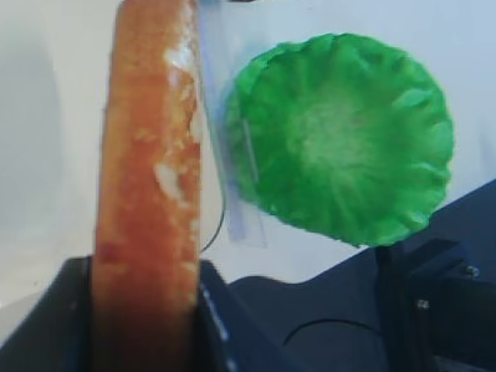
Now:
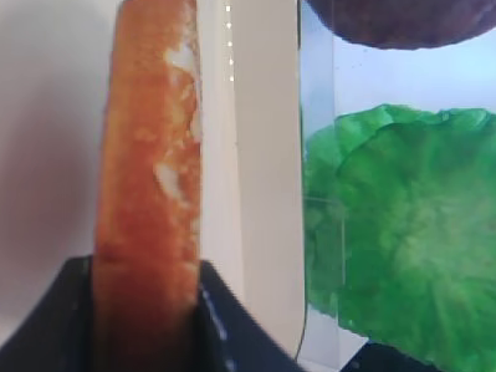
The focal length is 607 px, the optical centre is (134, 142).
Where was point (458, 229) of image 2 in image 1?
[335, 128]
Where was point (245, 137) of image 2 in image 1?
hidden
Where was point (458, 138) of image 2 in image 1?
[318, 59]
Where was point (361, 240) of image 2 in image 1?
[278, 149]
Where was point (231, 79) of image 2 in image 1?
hidden
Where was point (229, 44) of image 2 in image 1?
hidden
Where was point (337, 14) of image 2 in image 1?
out of view
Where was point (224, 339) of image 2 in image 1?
on the gripper
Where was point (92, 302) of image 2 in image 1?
on the gripper
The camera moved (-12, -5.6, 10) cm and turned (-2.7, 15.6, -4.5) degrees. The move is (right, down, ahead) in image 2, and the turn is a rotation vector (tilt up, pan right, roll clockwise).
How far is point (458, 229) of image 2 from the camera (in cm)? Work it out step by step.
Same point in image 1: (335, 128)
Lens distortion: small
Corrected for the turn = (335, 128) rotated by (2.7, -15.6, 4.5) degrees = (165, 109)
Shift in x = 165 − 458 = -293 px
Pixels from centre = 165 − 134 = 31 px
Depth = (focal length × move right − pixels from centre × move ahead) ÷ shift = (607 × (-12) − 31 × 10) ÷ (-293) = (-7284 − 310) ÷ (-293) = -7594 ÷ (-293) = 25.9 cm
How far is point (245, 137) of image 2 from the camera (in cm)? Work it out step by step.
Same point in image 1: hidden, so can't triangulate
Estimated depth ≈ 24.7 cm
